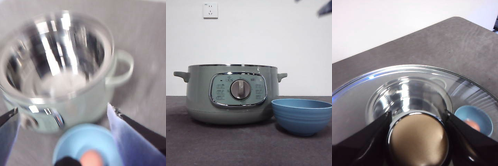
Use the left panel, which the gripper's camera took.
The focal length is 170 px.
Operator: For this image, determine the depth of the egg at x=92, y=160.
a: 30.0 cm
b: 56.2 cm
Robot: a
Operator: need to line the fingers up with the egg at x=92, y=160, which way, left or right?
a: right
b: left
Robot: a
